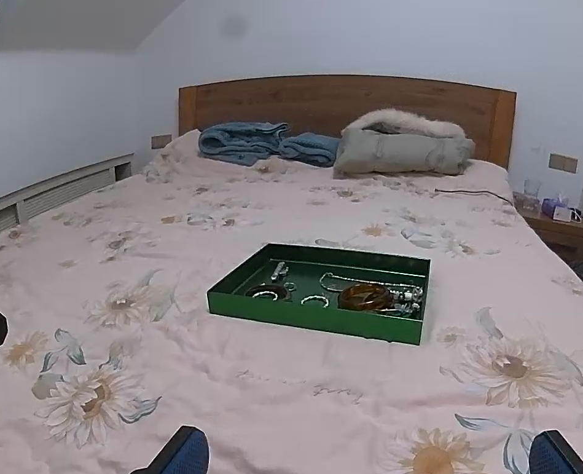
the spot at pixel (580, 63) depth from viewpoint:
1.45 m
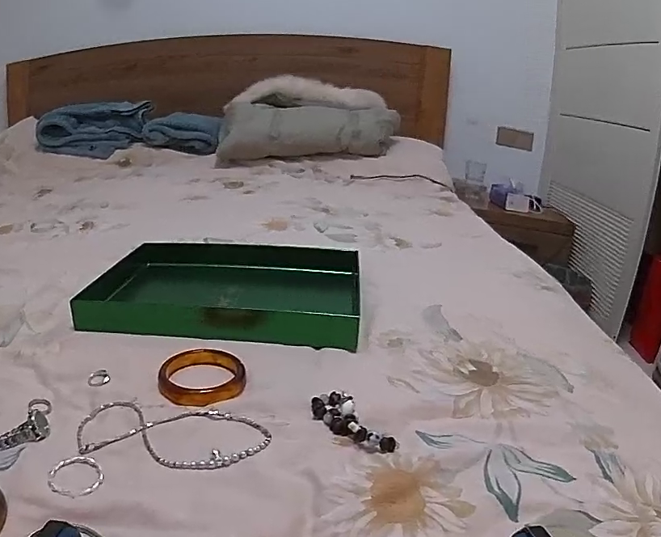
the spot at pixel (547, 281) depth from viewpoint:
0.74 m
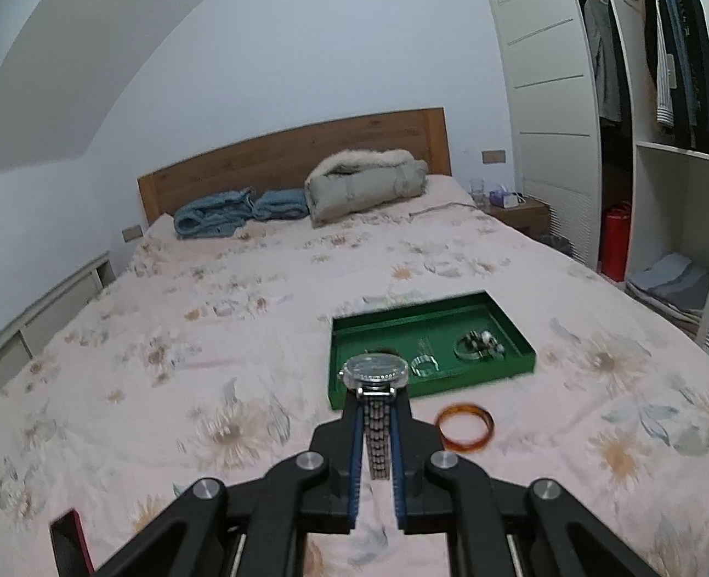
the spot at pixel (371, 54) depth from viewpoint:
1.60 m
